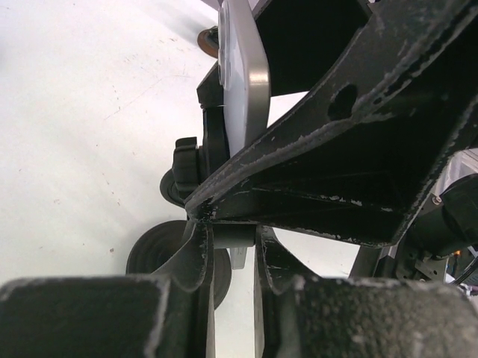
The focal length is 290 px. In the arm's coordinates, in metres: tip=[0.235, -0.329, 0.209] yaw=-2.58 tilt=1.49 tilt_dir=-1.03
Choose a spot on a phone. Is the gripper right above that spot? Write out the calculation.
Phone: at (244, 77)
Where the gripper would land: (237, 216)
Gap right in the image ≈ -0.019 m (measured parallel to the ground, though from here the point appears right of the landing spot)
Gap up in the image ≈ 0.006 m
Image right, in the arm's axes = (cos(yaw), sin(yaw)) = (cos(-2.58), sin(-2.58)) = (-0.846, -0.533)
Image up, in the arm's axes = (-sin(yaw), cos(yaw)) = (0.533, -0.846)
Move = gap right × image right + gap up × image up = -0.019 × (-0.846, -0.533) + 0.006 × (0.533, -0.846) = (0.019, 0.005) m
New position = tip + move = (0.235, -0.329) + (0.019, 0.005) = (0.254, -0.324) m
Length of the move = √(0.019² + 0.005²) = 0.01965 m
Lined up (within 0.02 m)? 0.01965 < 0.02, so yes
